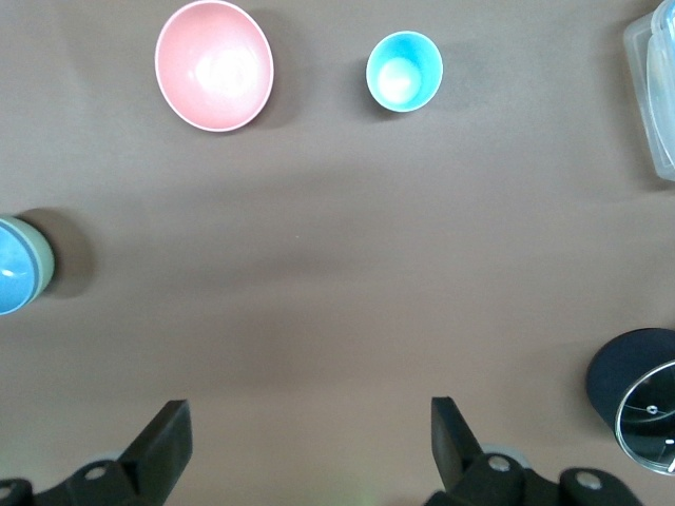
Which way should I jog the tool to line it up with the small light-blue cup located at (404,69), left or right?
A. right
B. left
A
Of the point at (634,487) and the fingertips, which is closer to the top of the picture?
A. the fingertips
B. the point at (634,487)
A
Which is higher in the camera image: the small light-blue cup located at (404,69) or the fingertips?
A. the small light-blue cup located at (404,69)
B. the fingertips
A
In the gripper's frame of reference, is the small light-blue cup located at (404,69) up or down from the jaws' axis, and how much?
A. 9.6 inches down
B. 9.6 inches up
B
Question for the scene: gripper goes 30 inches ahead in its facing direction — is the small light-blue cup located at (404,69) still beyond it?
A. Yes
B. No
B
